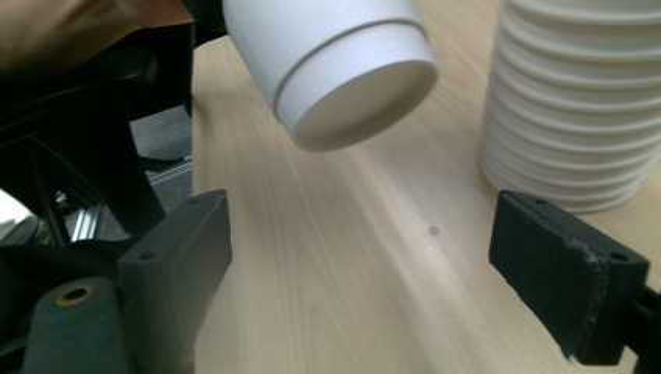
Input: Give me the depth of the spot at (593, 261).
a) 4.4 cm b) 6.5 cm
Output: b) 6.5 cm
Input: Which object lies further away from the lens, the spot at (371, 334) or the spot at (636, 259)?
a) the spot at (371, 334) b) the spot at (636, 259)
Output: a) the spot at (371, 334)
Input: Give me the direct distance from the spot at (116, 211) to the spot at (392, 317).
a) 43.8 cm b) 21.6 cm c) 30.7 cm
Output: a) 43.8 cm
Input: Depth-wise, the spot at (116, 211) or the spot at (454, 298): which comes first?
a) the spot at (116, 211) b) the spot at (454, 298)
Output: b) the spot at (454, 298)
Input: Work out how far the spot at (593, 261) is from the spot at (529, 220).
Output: 1.8 cm
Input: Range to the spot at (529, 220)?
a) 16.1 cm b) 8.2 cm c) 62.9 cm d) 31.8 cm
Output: b) 8.2 cm
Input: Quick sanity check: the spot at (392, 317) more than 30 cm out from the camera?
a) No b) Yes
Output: a) No
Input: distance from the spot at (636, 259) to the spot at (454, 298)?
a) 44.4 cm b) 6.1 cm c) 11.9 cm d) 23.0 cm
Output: c) 11.9 cm
